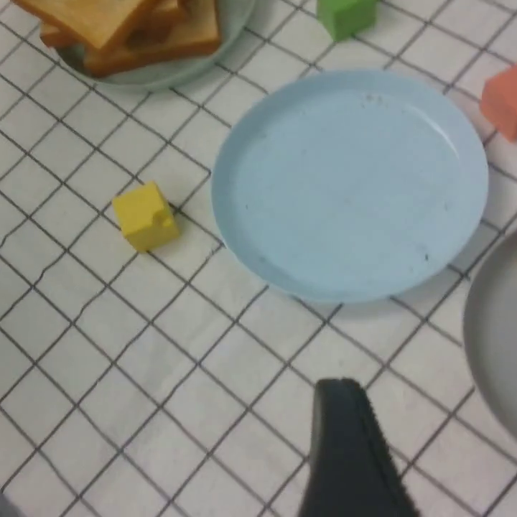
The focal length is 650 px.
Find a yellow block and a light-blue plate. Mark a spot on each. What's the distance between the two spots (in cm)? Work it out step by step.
Yellow block: at (143, 209), depth ≈ 46.7 cm
Light-blue plate: at (350, 171), depth ≈ 47.3 cm
Difference in the image plane ≈ 15.3 cm
Depth difference = 47.3 − 46.7 = 0.6 cm
Distance = √(difference in the image plane² + depth difference²) = √(15.3² + 0.6²) = 15.3 cm
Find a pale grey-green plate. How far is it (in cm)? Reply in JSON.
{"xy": [513, 343], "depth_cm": 40.3}
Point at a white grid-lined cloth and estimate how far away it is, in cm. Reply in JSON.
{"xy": [114, 367], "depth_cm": 46.4}
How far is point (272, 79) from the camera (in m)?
0.522
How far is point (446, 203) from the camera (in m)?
0.445
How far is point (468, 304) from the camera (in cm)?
41.0
